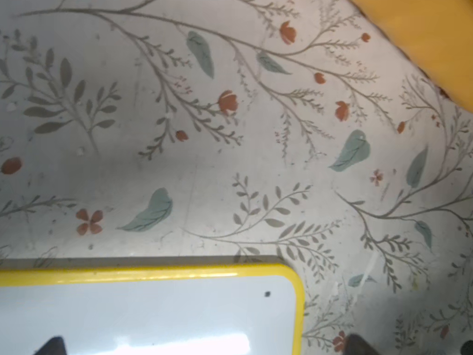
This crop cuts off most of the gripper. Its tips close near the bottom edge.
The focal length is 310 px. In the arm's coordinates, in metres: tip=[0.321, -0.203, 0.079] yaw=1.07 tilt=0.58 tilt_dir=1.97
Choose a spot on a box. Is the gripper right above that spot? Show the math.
Box: pixel (432, 17)
Spot straight below the gripper: (154, 282)
Error right in the image ~ 0.132 m
Error up in the image ~ 0.122 m
Image right, in the arm's axes = (cos(yaw), sin(yaw)) = (cos(1.07), sin(1.07)) = (0.480, 0.877)
Image up, in the arm's axes = (-sin(yaw), cos(yaw)) = (-0.877, 0.480)
Move = error right * image right + error up * image up = 0.132 * (0.480, 0.877) + 0.122 * (-0.877, 0.480) = (-0.044, 0.174) m
Target = tip + move = (0.321, -0.203) + (-0.044, 0.174) = (0.277, -0.029) m
Distance to move = sqrt((-0.044)**2 + 0.174**2) = 0.179 m
Lined up (within 0.02 m)? 0.179 >= 0.02, so no
